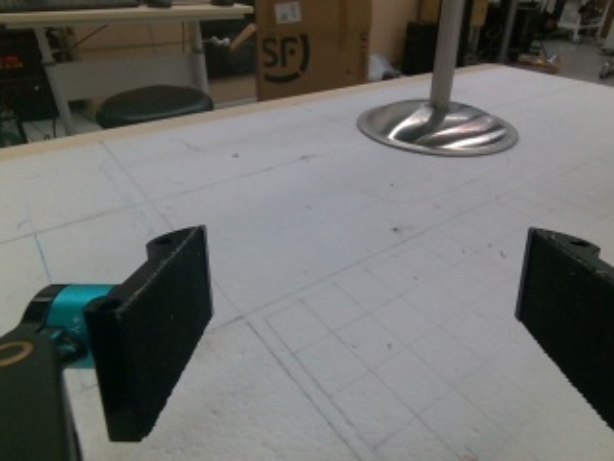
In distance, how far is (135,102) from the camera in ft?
3.816

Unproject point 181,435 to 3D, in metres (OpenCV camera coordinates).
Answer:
(-0.042, 0.068, 0.141)

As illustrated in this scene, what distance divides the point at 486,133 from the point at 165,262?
352mm

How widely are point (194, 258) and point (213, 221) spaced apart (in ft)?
0.525

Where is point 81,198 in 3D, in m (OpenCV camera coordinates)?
(-0.148, -0.021, 0.279)

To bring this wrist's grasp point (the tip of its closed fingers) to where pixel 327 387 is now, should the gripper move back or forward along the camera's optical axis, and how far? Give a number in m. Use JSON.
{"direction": "forward", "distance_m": 0.042}

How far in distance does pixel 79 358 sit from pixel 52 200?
24.3 centimetres

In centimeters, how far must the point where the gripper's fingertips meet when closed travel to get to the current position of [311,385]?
6.7

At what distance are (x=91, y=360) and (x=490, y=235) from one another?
0.720 ft

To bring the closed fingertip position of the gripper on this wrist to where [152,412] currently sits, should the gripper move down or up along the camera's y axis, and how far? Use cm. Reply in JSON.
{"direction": "down", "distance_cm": 2.5}

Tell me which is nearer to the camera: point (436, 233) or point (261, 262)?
point (261, 262)

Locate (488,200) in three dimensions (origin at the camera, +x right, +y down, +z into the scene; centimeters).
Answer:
(12.1, -2.0, 27.3)

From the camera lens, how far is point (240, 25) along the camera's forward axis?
6.771ft

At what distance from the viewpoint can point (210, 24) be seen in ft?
6.430

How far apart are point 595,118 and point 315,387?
440 mm

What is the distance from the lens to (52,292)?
3.16 inches

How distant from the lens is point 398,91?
507mm

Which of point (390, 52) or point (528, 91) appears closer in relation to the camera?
point (528, 91)

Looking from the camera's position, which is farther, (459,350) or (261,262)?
(261,262)

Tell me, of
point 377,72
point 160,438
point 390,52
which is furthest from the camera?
point 390,52

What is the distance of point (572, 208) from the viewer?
0.264 meters

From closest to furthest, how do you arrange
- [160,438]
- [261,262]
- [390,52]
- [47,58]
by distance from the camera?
[160,438] < [261,262] < [47,58] < [390,52]

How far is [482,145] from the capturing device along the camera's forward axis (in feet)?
1.135

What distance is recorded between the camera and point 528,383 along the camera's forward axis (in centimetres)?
15.4

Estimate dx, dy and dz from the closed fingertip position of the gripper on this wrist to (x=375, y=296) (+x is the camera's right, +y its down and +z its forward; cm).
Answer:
(1.8, 2.4, 8.3)

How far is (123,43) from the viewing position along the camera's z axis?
75.92 inches

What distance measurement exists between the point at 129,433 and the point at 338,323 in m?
0.119
